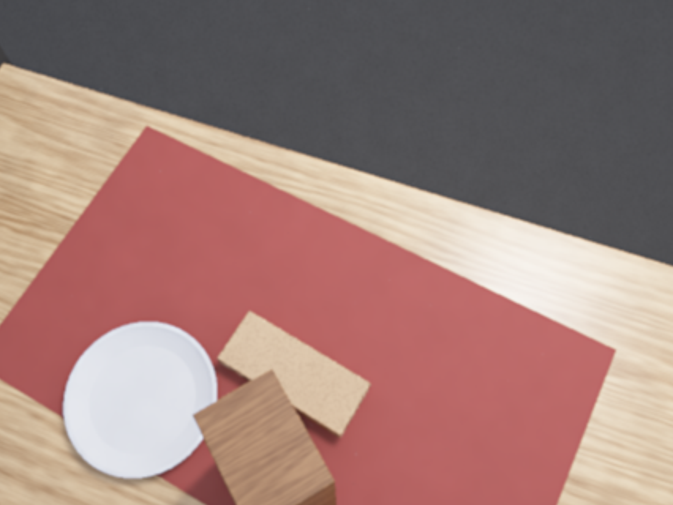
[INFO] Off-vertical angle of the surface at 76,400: 64°
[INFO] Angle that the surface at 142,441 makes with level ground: 0°
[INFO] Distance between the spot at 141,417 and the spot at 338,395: 208 mm
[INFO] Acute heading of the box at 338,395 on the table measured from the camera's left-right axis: 31°
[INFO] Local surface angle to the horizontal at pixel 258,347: 0°
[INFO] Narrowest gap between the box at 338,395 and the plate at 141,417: 8 mm
